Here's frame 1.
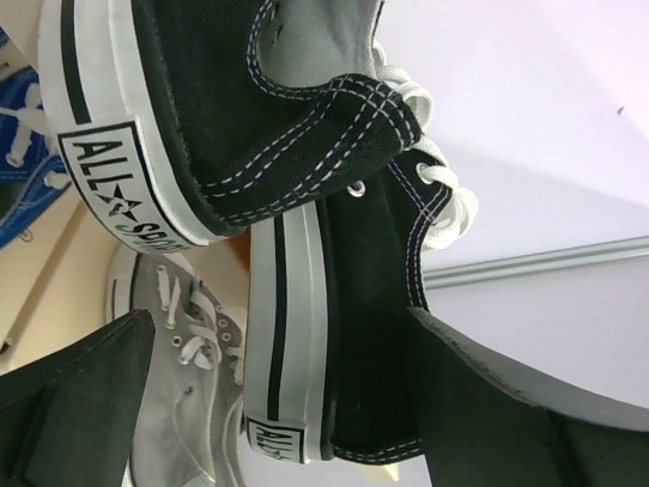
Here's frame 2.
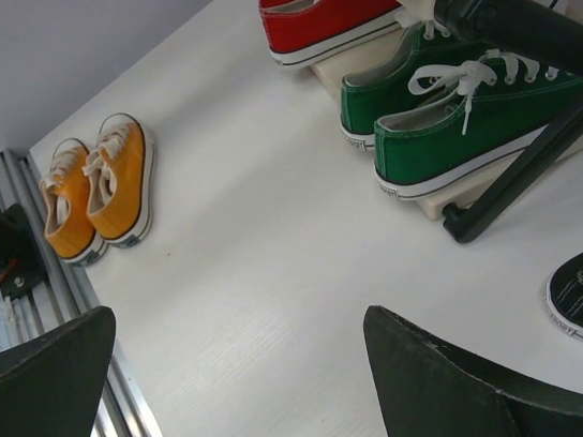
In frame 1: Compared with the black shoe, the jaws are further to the right in the image.
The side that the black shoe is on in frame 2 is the right.
